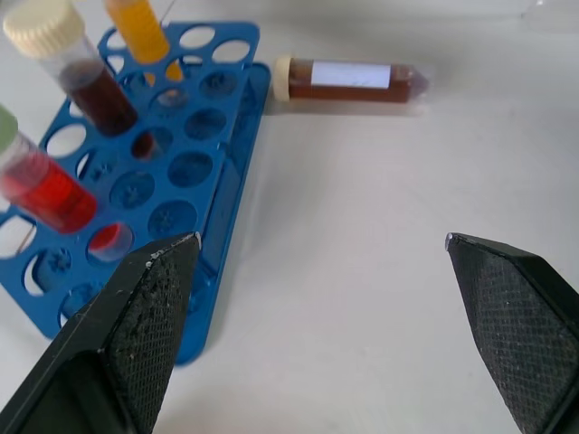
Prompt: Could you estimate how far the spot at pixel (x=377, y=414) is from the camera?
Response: 0.176 meters

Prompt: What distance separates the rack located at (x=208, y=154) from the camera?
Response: 0.216 meters

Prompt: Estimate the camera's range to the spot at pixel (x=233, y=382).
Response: 0.193 meters

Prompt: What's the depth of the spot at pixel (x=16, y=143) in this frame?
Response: 0.158 meters

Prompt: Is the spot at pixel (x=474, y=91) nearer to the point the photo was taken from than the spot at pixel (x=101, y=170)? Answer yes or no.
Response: No

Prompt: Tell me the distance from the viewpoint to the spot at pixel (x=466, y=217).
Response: 0.220 meters

